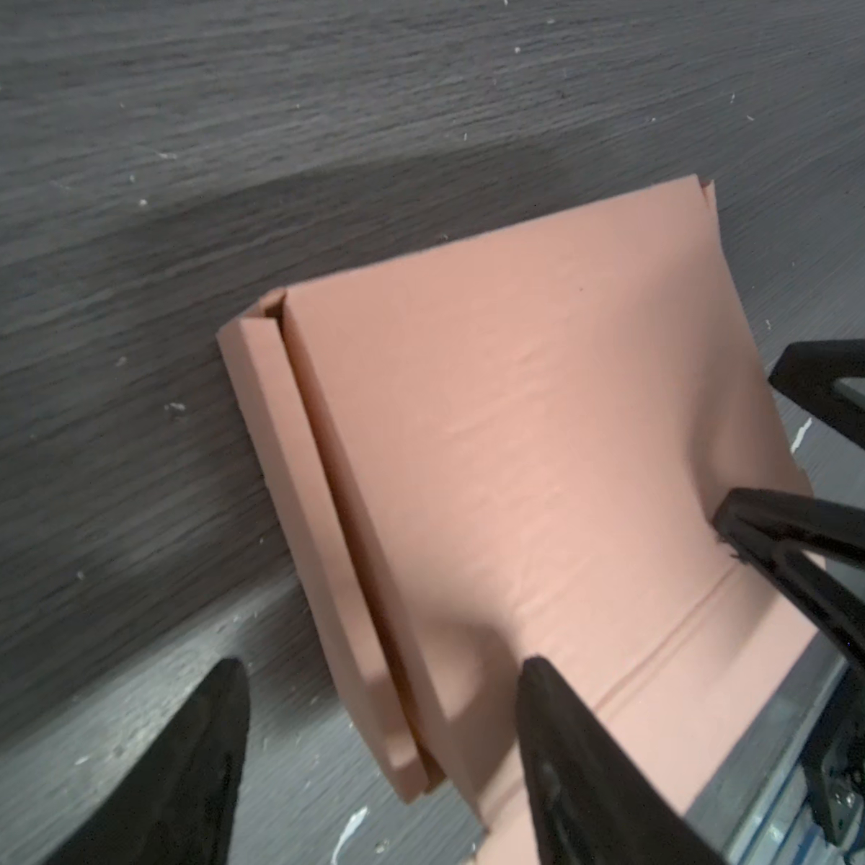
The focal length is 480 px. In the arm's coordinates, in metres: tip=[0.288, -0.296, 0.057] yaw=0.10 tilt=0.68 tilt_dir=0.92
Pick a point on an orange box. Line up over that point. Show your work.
Orange box: pixel (506, 398)
Spot straight below the gripper: (369, 688)
Gap right in the picture ≈ 0.030 m
Gap up in the picture ≈ 0.054 m
Picture right, in the arm's axes = (cos(yaw), sin(yaw)) = (cos(0.10), sin(0.10)) = (0.995, 0.100)
Picture up, in the arm's axes = (-sin(yaw), cos(yaw)) = (-0.100, 0.995)
Move = gap right × picture right + gap up × picture up = 0.030 × (0.995, 0.100) + 0.054 × (-0.100, 0.995) = (0.024, 0.057) m
Goal = tip + move = (0.288, -0.296) + (0.024, 0.057) = (0.312, -0.239) m
Distance to move = √(0.024² + 0.057²) = 0.062 m
Lined up already (within 0.02 m)? 0.062 ≥ 0.02, so no
